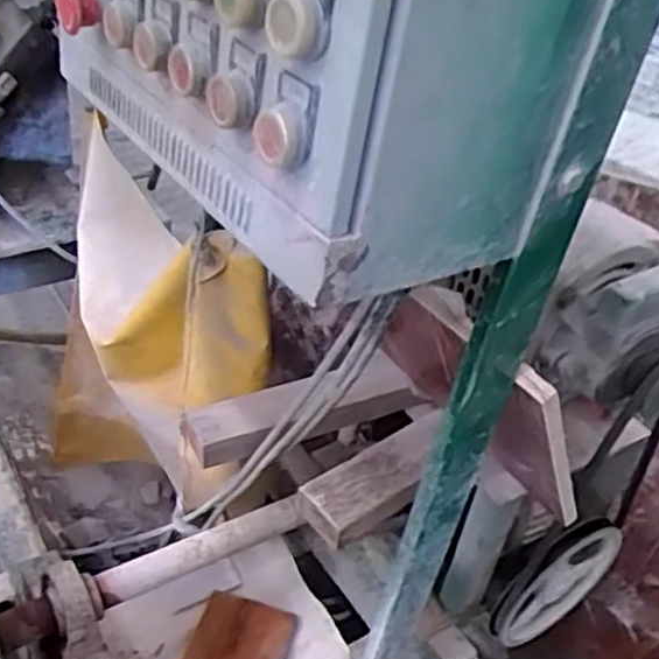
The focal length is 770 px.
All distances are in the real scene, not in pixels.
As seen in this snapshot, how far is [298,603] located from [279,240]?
765 millimetres

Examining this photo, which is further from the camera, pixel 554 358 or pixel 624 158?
pixel 624 158

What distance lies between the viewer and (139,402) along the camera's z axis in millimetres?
1087

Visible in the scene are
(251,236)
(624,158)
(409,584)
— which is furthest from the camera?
(624,158)

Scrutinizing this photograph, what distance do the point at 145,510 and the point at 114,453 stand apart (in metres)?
0.30

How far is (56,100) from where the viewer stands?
48.12 inches

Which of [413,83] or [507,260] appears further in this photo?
[507,260]

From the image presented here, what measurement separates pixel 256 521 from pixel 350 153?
0.61m

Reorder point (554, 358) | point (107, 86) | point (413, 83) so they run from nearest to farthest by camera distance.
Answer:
point (413, 83) < point (107, 86) < point (554, 358)

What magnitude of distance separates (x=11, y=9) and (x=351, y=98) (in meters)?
0.82

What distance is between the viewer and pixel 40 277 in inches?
48.79

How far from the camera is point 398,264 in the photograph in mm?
452

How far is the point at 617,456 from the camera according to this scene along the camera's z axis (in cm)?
101.6

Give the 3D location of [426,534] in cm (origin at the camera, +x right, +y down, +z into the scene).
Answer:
(8.3, 17.8, 67.6)

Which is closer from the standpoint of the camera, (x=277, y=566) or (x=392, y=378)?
(x=392, y=378)

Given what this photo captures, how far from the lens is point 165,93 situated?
50.8cm

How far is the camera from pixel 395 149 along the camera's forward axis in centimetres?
41.4

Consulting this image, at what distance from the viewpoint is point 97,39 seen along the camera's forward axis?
1.803ft

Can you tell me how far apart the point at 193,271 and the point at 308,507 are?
0.29 metres

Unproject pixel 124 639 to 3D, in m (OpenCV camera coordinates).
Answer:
(-0.271, 0.411, 1.004)

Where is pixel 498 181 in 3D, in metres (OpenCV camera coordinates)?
(0.100, -0.088, 0.467)

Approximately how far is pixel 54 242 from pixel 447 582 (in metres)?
0.75

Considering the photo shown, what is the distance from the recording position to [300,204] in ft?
1.39
